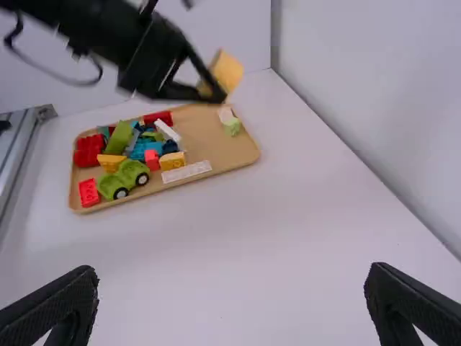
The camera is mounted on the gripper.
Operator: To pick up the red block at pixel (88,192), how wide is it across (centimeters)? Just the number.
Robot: 3.5
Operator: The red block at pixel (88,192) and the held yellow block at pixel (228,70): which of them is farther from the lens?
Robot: red block
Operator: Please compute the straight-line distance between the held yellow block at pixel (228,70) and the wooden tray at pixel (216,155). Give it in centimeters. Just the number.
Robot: 30.5
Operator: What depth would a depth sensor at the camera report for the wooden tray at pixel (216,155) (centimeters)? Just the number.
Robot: 58.9
